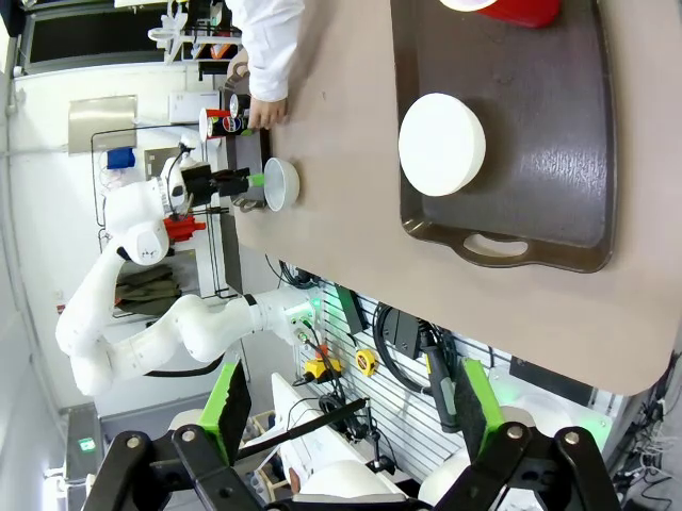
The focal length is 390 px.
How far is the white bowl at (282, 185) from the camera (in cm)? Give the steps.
Actual span ≈ 10.2 cm
Edge pixels: (280, 158), (283, 208)
Span in the image = √((283 - 280)² + (208 - 158)²) = 50 px
Distance = focal length · actual span / span in the image = 390 · 10.2 / 50 = 79.6 cm
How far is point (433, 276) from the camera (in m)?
0.52
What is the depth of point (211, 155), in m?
3.89
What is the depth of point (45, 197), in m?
3.20
